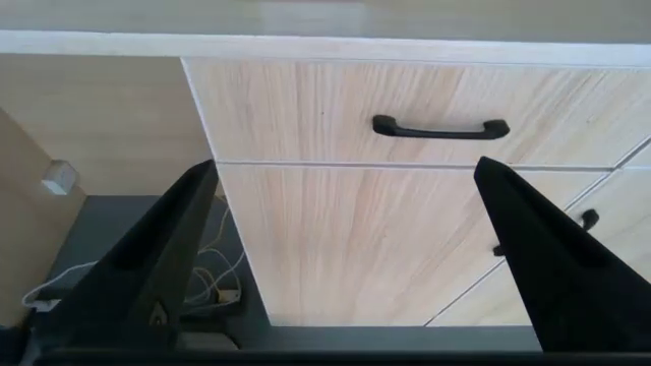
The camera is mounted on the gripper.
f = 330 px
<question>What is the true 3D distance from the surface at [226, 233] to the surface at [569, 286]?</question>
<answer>121.3 centimeters</answer>
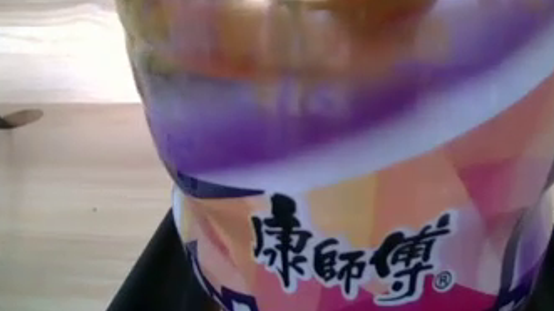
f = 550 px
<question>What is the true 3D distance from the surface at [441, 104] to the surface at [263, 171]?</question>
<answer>2.1 centimeters</answer>
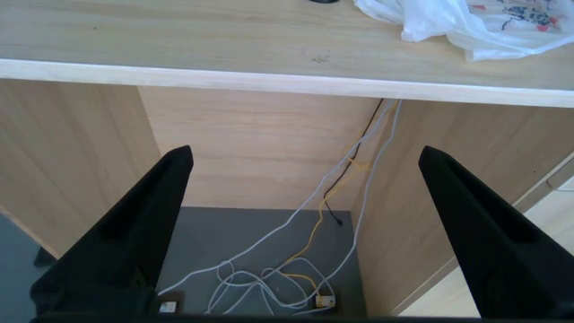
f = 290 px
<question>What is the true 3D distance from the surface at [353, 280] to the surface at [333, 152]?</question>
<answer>48.8 centimeters</answer>
